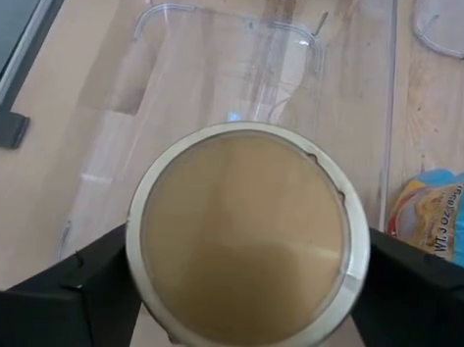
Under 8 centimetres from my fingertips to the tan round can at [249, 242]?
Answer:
Yep
